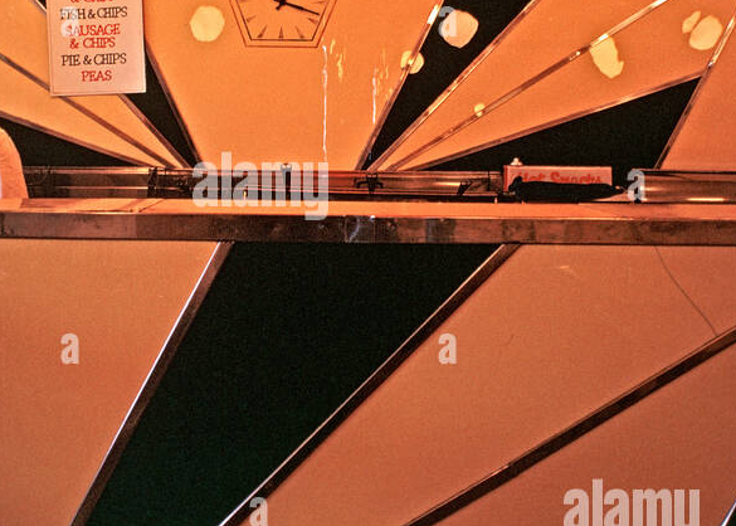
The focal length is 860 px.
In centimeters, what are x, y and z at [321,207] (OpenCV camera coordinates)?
(-7, -8, 122)

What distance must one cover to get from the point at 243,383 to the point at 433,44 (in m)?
2.22

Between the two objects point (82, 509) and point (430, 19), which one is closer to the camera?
point (82, 509)

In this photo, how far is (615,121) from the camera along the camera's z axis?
328 cm

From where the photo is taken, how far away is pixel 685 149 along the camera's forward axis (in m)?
3.31

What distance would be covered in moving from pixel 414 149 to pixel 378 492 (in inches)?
83.0

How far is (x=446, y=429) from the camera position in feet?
4.02

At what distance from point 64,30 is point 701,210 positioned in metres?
2.38

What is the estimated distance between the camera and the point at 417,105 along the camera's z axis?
10.4 feet

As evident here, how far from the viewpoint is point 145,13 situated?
9.84ft

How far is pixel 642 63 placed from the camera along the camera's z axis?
323 centimetres

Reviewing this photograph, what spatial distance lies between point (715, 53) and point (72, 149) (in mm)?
2343

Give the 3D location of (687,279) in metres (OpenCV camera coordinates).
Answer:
(0.43, 0.02, 1.24)

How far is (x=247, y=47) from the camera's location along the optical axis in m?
3.06

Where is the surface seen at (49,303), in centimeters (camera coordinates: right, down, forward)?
(-45, 6, 116)

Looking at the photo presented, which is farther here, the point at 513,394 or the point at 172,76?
the point at 172,76

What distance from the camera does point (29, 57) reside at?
2.99 metres

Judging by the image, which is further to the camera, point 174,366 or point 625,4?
point 625,4

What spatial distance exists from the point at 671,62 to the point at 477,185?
2.67 ft

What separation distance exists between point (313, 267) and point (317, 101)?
79.4 inches

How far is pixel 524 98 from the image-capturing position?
10.6 feet
